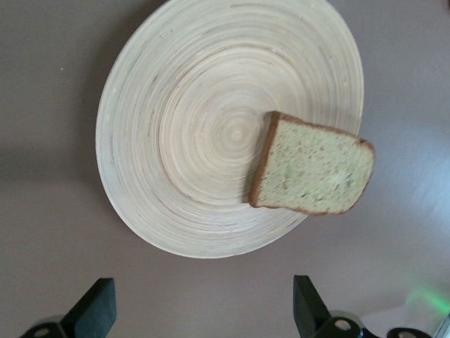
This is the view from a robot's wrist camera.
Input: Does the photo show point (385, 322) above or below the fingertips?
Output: below
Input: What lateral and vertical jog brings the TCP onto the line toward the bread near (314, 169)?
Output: right 118 mm, up 44 mm
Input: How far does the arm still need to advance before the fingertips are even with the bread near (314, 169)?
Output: ~202 mm
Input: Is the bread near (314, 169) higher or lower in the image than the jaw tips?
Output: higher
